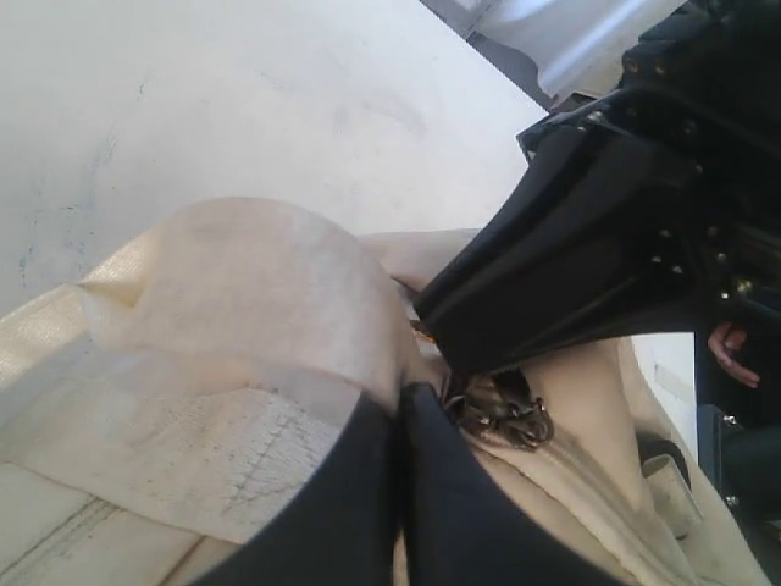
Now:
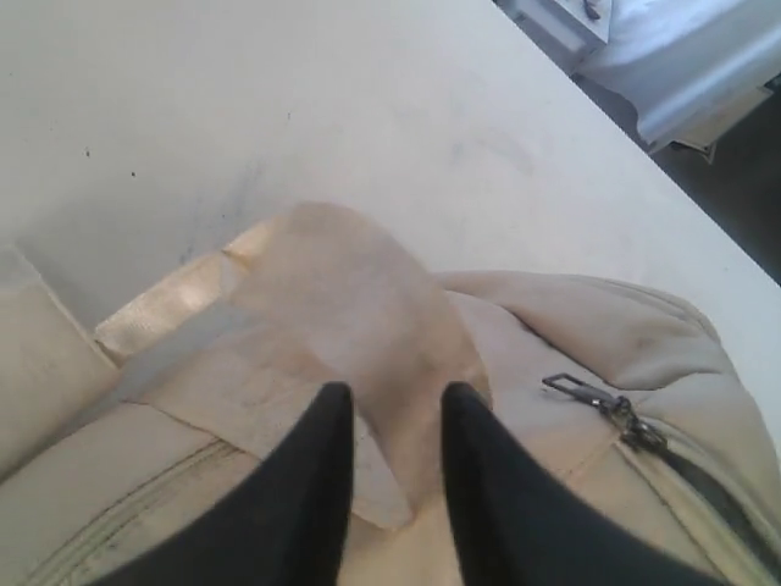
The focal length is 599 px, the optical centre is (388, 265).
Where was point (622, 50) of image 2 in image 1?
[516, 6]
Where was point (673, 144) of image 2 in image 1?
[574, 96]
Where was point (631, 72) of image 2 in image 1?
[526, 27]
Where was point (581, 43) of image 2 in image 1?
[476, 1]
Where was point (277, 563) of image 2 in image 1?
on the gripper
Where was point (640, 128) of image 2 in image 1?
[540, 82]
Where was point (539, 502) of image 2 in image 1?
on the gripper
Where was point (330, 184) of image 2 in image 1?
[198, 163]
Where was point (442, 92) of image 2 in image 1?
[319, 54]
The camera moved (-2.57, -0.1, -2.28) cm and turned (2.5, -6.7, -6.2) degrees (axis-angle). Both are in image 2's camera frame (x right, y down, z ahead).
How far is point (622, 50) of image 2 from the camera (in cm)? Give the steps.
In image 1: (516, 6)
Lens distortion: small
With the camera's turn undone = (516, 6) rotated by (-2.5, 6.7, 6.2) degrees = (615, 47)
Disparity in x = 615 − 622 = -7 px, too small to triangulate
Estimated depth ≈ 169.6 cm
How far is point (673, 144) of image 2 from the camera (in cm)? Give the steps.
In image 1: (574, 96)
Lens distortion: small
With the camera's turn undone = (574, 96) rotated by (-2.5, 6.7, 6.2) degrees = (668, 142)
Disparity in x = 668 − 673 = -5 px, too small to triangulate
Estimated depth ≈ 223.1 cm
